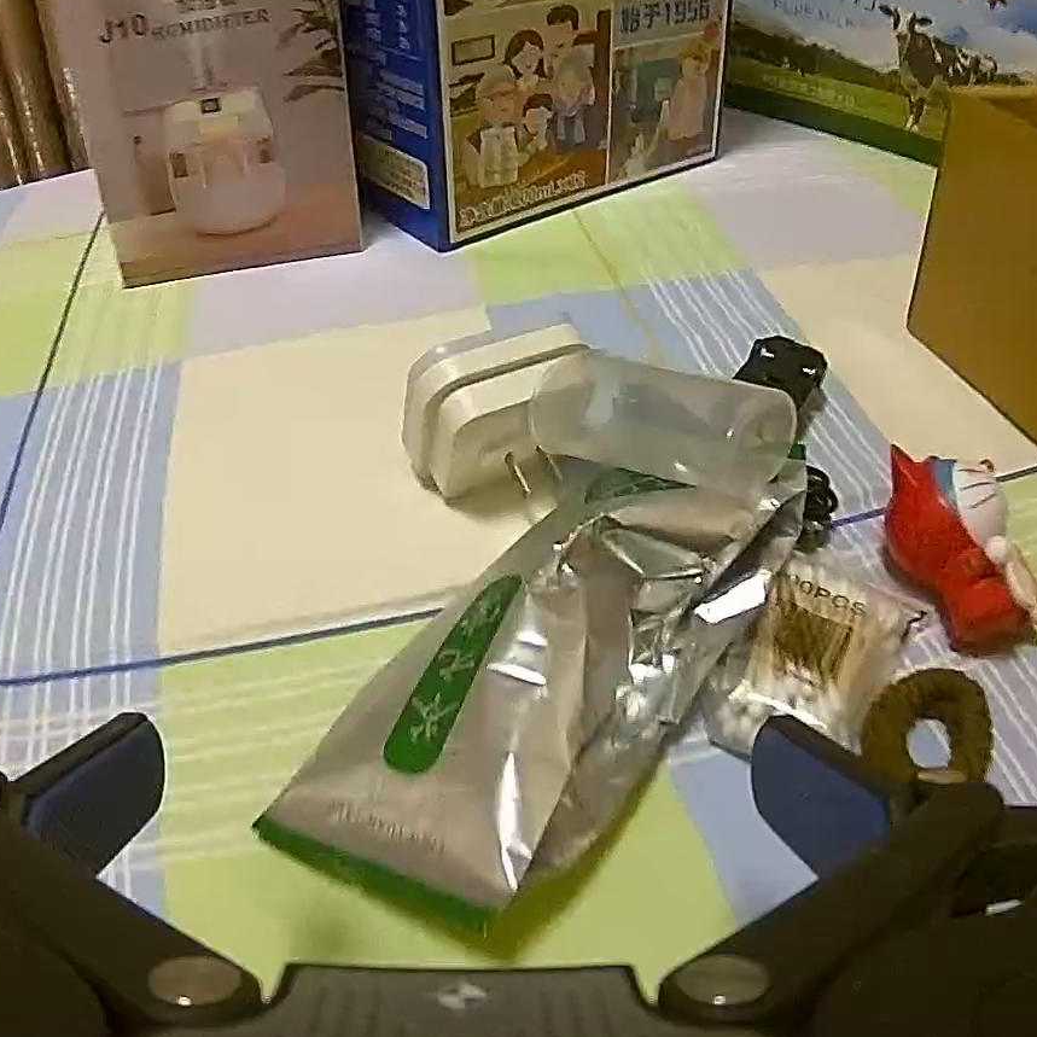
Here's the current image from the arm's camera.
Q: To grasp the foil packet at (500, 744), what opening width is needed in millimeters? Leave out the unit.
A: 70
Q: how far away is the foil packet at (500, 744) from the camera in this shot
I need it in millimeters. Leave out the unit.
A: 214
